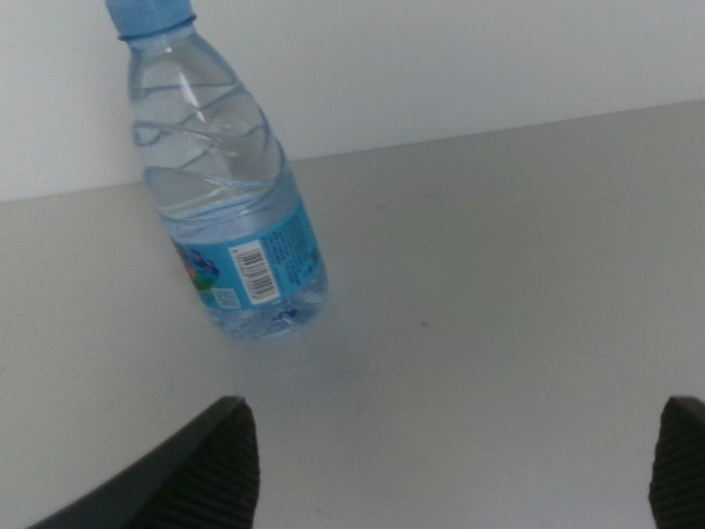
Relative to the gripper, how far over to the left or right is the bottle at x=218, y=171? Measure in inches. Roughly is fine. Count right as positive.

-4

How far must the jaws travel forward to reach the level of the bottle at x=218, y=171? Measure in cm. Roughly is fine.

20

